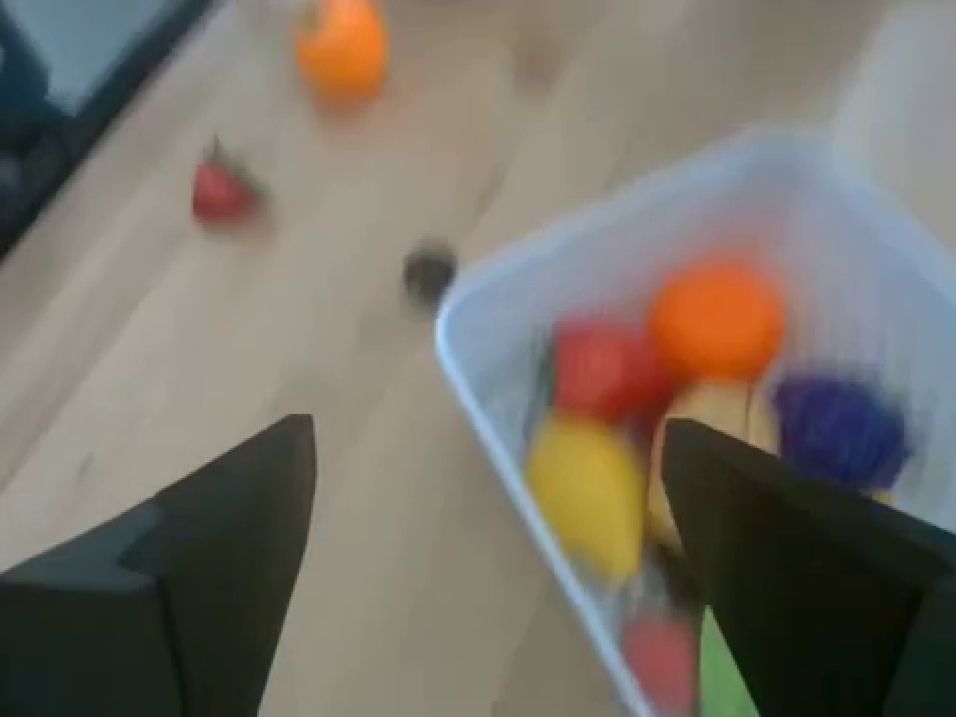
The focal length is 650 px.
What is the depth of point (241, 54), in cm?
39.7
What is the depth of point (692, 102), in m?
0.334
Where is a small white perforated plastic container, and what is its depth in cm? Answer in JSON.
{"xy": [897, 319], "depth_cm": 22.0}
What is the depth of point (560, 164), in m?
0.330
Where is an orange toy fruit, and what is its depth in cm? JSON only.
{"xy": [719, 305], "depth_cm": 24.6}
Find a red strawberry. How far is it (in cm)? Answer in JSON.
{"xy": [224, 188], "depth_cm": 32.3}
